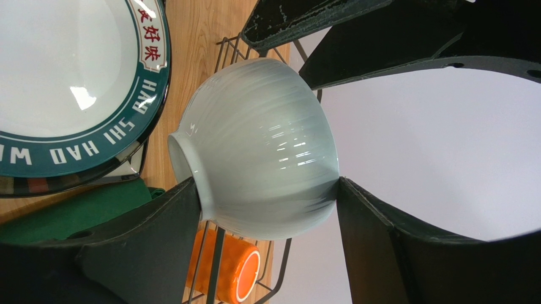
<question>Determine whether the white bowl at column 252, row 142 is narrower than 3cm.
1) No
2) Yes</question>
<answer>1)</answer>
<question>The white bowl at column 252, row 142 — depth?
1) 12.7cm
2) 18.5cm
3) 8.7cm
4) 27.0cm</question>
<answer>1)</answer>
